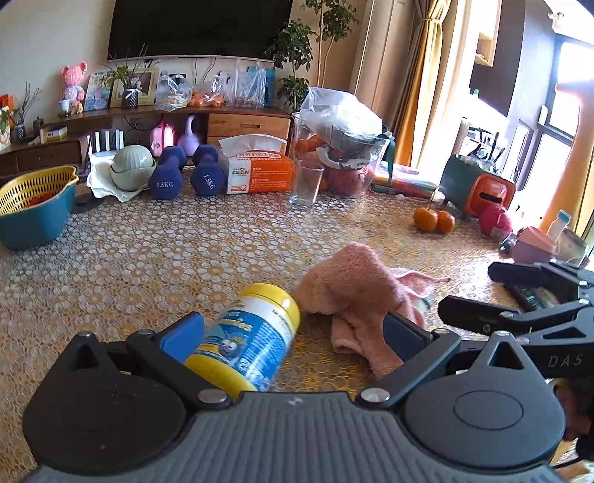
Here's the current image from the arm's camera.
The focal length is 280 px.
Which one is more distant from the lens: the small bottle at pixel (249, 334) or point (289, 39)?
point (289, 39)
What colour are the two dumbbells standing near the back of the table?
Dark blue
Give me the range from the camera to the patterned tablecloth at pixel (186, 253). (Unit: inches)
13.7
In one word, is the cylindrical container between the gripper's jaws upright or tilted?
Tilted
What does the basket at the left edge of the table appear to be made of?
The basket appears to be made of plastic.
